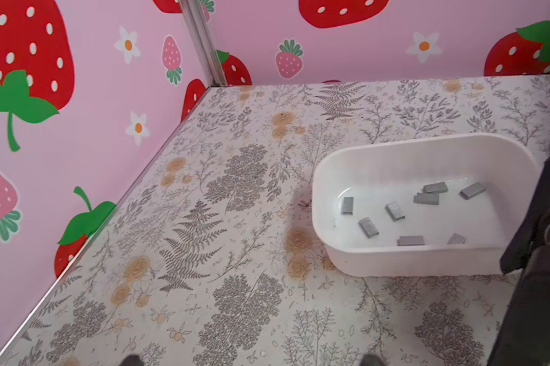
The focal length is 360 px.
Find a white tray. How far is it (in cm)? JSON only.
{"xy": [379, 173], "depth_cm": 50.9}
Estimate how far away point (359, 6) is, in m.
0.705
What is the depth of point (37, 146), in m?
0.555
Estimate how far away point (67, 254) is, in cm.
60.5
